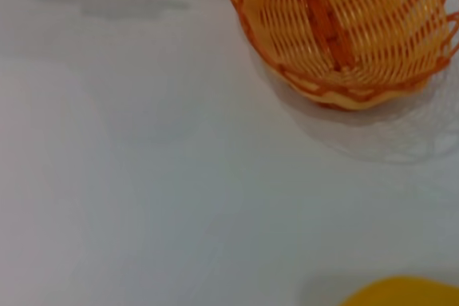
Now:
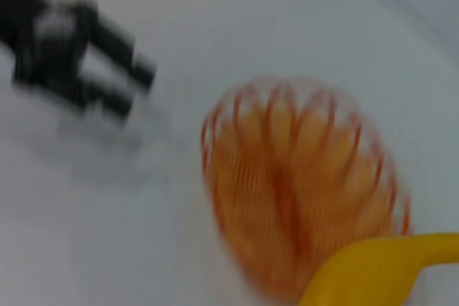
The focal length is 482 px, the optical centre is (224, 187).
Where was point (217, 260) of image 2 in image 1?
[249, 66]
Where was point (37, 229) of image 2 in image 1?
[51, 54]
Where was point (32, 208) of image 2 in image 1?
[43, 34]
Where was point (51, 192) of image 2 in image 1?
[60, 16]
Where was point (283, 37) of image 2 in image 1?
out of view
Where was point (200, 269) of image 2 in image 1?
[231, 76]
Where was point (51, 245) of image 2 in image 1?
[69, 68]
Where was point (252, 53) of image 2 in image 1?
out of view
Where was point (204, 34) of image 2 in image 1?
out of view
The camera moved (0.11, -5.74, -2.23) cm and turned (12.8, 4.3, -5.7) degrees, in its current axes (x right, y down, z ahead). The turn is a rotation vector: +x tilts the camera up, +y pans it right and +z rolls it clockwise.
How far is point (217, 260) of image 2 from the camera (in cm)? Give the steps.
Same point in image 1: (249, 66)
Lens distortion: small
Without the rotation = (249, 66) rotated by (-12.8, -4.3, 5.7) degrees = (219, 177)
Parallax in y = 177 - 260 = -83 px
Pixels from centre = 177 - 187 = -10 px
Depth = (focal length * move down - pixels from centre * move ahead) / parallax = (482 * (-5.74) - (-10) * (-2.23)) / (-83) = (-2766.68 - 22.3) / (-83) = -2788.98 / (-83) = 33.6 cm
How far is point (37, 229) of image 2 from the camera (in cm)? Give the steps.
Same point in image 1: (51, 54)
Lens distortion: small
Without the rotation = (51, 54) rotated by (-12.8, -4.3, 5.7) degrees = (26, 145)
Parallax in y = 145 - 229 = -84 px
Pixels from centre = 145 - 187 = -42 px
Depth = (focal length * move down - pixels from centre * move ahead) / parallax = (482 * (-5.74) - (-42) * (-2.23)) / (-84) = (-2766.68 - 93.66) / (-84) = -2860.34 / (-84) = 34.1 cm
